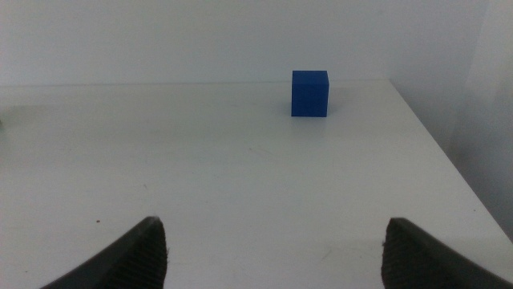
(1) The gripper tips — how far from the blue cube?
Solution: 0.399 m
